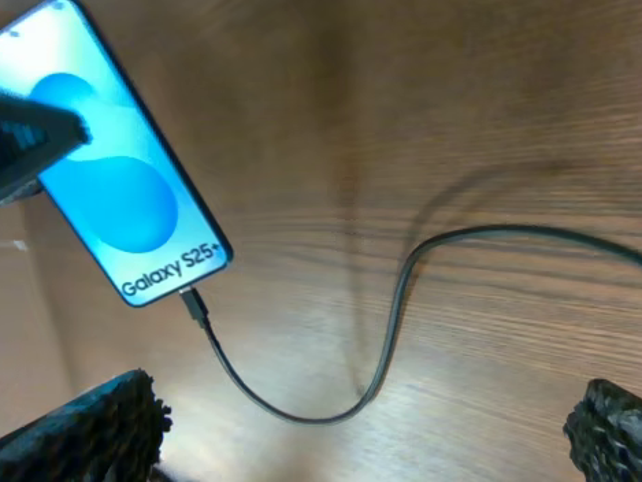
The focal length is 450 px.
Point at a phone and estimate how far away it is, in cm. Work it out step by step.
Position in the image: (118, 185)
Opposite edges: (12, 23), (187, 285)
Size in the image = sqrt((187 - 12)^2 + (285 - 23)^2) = 315 px
Real size: about 15.7 cm
Distance from the camera = focal length * real size / size in the image = 450 * 15.7 / 315 = 22.4 cm
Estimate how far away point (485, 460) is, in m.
0.237
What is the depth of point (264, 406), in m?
0.371
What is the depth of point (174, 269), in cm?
24.9
